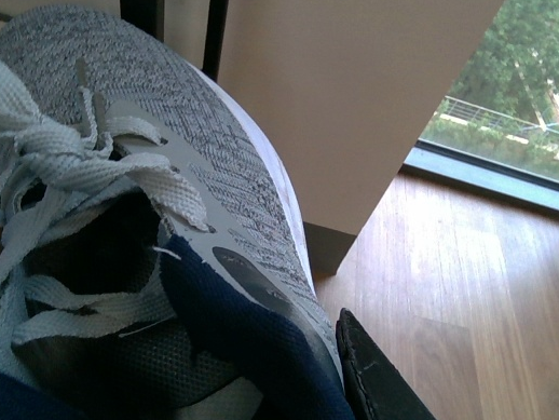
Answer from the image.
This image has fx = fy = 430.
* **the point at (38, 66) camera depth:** 5.7 inches
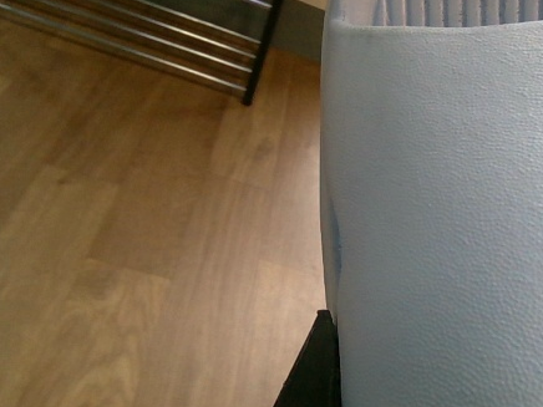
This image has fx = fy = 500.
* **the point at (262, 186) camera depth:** 31.4 inches
